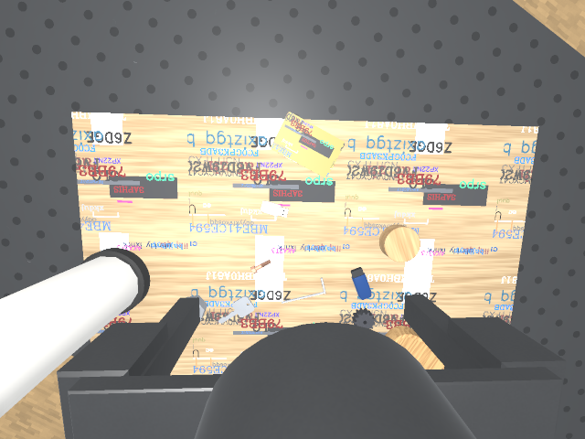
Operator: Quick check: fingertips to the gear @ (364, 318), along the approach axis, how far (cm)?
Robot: 23.6
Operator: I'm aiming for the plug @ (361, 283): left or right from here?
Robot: right
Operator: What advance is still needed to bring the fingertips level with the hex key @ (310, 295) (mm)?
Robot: 249
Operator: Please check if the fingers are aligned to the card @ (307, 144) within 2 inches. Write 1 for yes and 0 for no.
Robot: 0
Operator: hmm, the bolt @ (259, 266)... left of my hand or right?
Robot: left
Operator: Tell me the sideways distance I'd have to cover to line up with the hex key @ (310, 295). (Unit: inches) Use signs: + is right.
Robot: 1.1
